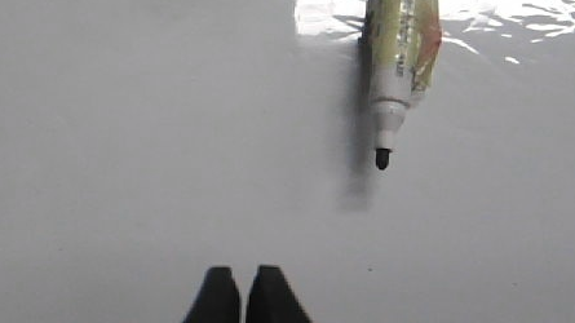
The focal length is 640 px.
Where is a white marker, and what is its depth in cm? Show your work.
Pixel: (398, 17)
Opposite edges: (366, 20), (438, 13)
Apparent size = √((438 − 366)² + (20 − 13)²) = 72 px
Real size ≈ 2.8 cm
Distance from the camera = focal length × real size ÷ apparent size = 640 × 2.8 ÷ 72 = 24.9 cm
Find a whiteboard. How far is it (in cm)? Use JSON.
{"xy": [63, 80], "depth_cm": 26.2}
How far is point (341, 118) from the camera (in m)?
0.26
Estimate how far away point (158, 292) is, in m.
0.24
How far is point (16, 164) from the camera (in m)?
0.25
